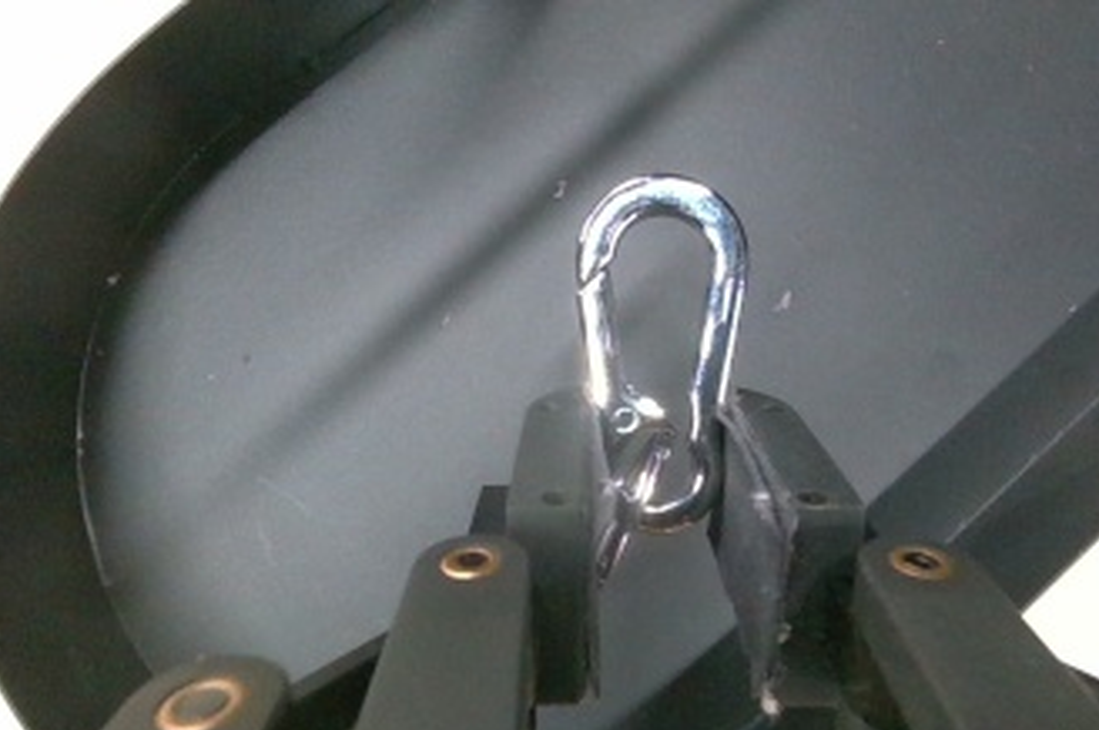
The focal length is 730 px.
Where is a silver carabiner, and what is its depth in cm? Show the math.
Location: (651, 195)
Edge pixels: (661, 175), (661, 530)
Apparent size = 530 − 175 = 355 px
True size ≈ 4.7 cm
Depth = focal length × true size ÷ apparent size = 730 × 4.7 ÷ 355 = 9.7 cm
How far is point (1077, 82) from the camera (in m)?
0.15
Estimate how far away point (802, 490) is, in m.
0.08
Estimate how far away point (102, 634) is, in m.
0.12
